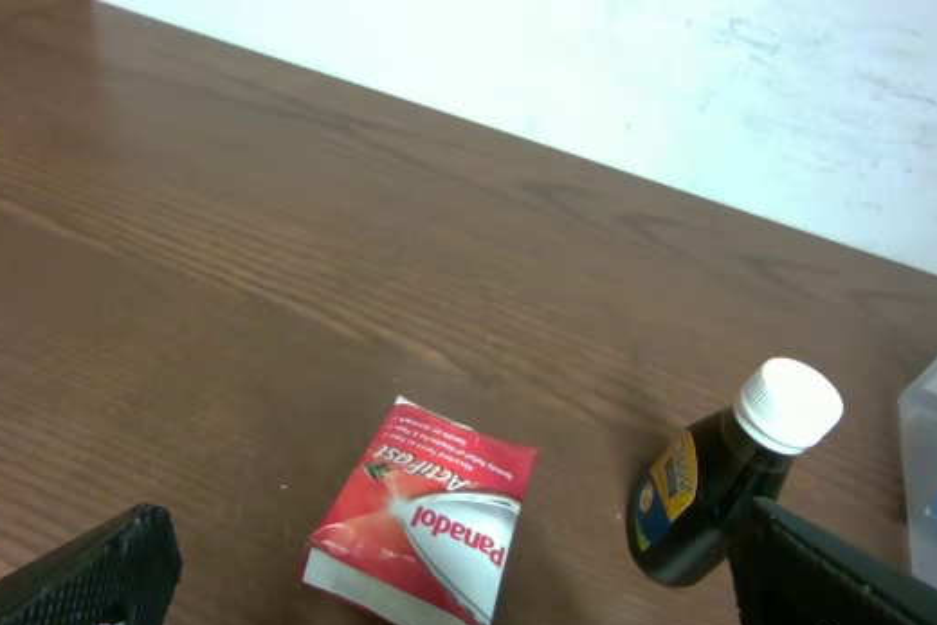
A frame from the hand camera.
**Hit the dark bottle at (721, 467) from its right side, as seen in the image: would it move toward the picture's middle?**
yes

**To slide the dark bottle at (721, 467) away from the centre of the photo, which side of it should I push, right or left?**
left

